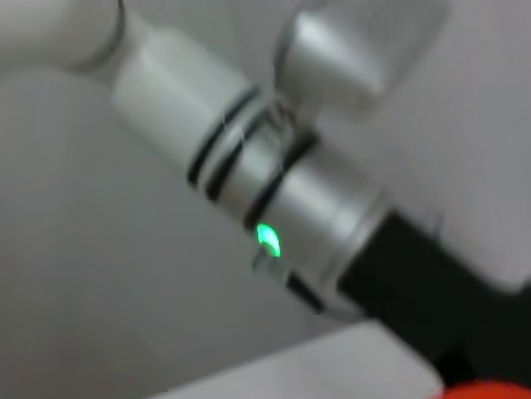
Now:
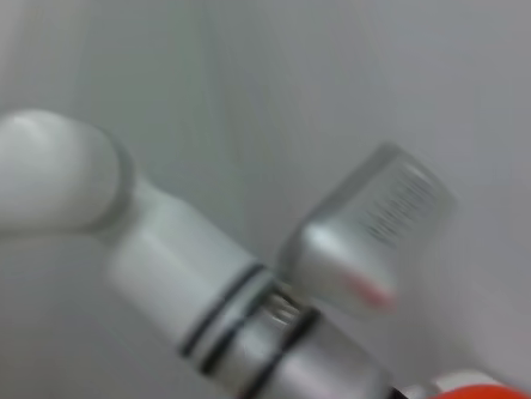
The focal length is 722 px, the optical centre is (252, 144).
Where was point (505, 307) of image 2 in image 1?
[512, 213]
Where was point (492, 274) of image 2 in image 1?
[501, 181]
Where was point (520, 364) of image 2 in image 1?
[525, 270]
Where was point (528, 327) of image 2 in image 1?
out of view
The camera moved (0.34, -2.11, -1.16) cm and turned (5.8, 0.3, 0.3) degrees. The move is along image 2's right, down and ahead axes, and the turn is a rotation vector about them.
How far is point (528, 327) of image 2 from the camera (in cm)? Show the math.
In image 1: out of view, so can't triangulate
Depth ≈ 70.8 cm
